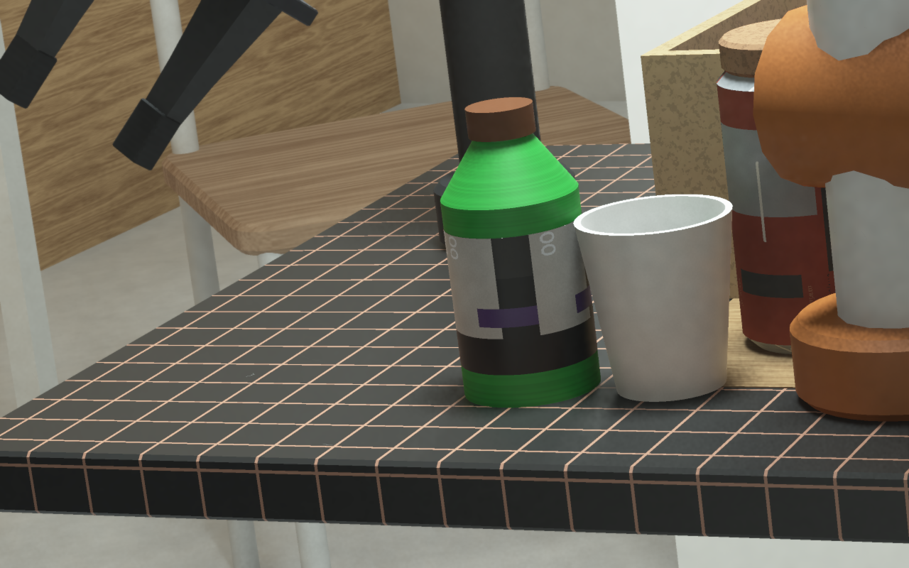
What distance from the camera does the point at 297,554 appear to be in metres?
3.506

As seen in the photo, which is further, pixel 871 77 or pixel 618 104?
pixel 618 104

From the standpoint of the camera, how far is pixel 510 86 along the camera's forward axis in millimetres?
1706

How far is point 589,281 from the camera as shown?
1425 millimetres

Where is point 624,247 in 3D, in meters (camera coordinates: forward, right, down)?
(1.396, 0.073, -0.016)

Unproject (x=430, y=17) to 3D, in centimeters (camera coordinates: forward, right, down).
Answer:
(576.2, -4.2, -47.0)

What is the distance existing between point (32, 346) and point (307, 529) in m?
0.806

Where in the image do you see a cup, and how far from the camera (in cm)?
[661,292], 140.1 cm

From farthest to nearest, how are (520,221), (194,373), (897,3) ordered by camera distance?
1. (194,373)
2. (520,221)
3. (897,3)

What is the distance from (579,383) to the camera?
1445mm

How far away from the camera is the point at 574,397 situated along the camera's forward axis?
4.739ft

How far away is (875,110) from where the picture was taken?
1.324 meters

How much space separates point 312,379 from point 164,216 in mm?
3682

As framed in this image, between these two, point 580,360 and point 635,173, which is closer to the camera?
point 580,360

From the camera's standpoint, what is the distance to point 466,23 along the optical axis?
66.83 inches

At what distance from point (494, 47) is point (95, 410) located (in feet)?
1.037

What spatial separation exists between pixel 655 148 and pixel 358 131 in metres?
1.789

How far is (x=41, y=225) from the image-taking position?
4926mm
